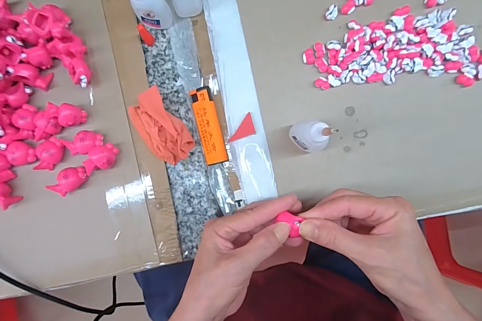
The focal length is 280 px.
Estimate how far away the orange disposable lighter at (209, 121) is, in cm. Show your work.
Opposite edges: (199, 88), (218, 163)
Actual span ≈ 8.2 cm
Apparent span = √((218 - 199)² + (163 - 88)²) = 77 px
Depth = focal length × actual span / apparent span = 280 × 8.2 / 77 = 29.8 cm
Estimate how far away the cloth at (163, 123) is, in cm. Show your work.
Opposite edges: (137, 95), (184, 159)
Actual span ≈ 8.2 cm
Apparent span = √((184 - 137)² + (159 - 95)²) = 79 px
Depth = focal length × actual span / apparent span = 280 × 8.2 / 79 = 29.1 cm
